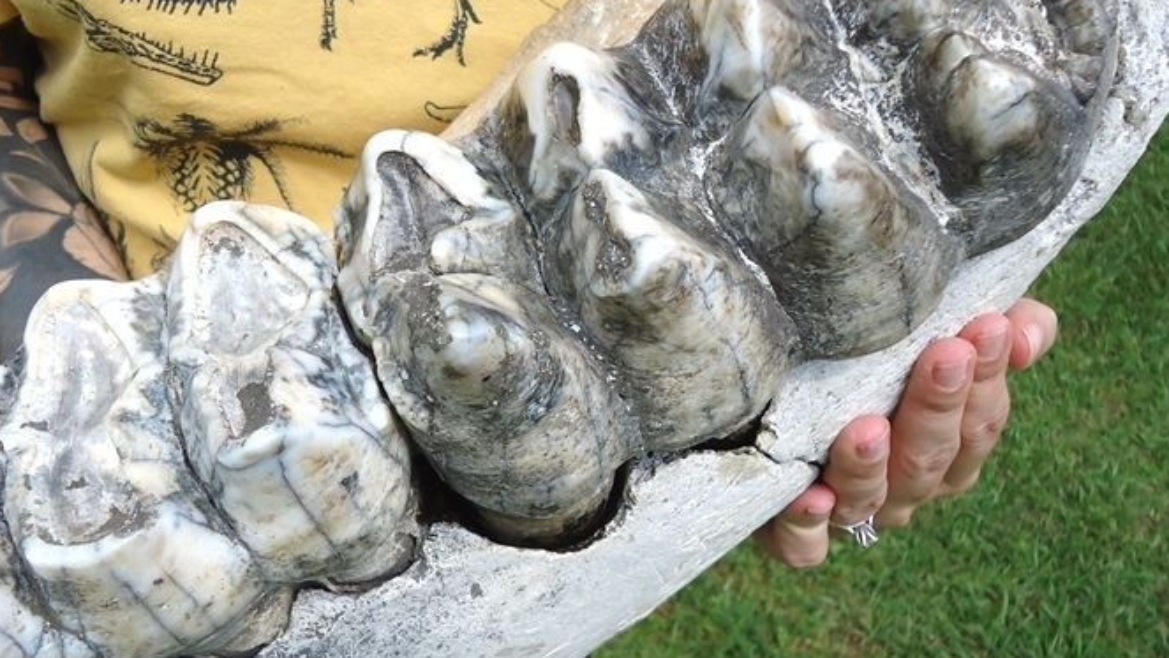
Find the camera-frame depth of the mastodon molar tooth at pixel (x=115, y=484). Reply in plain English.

Approximately 40.5 cm.

